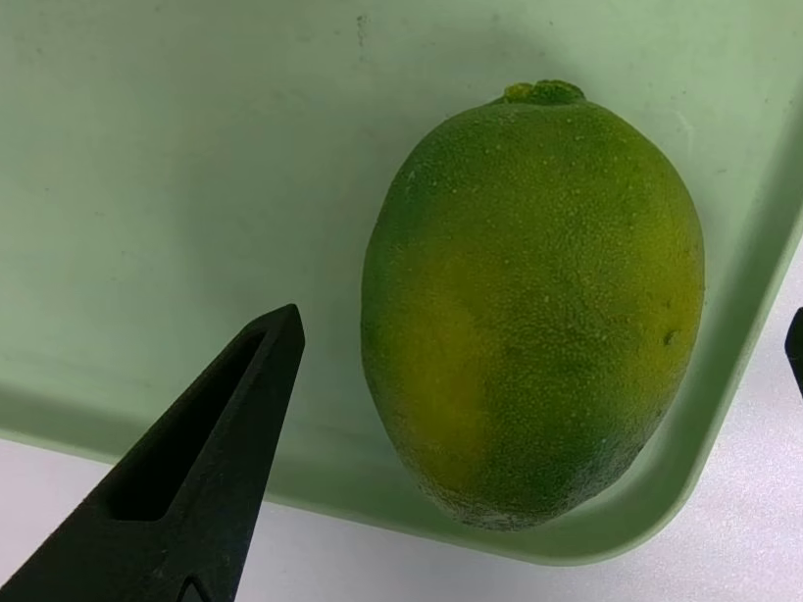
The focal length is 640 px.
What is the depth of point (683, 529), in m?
0.185
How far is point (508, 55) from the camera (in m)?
0.143
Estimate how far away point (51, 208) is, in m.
0.149
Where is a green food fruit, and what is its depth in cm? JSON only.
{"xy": [532, 290], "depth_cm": 9.5}
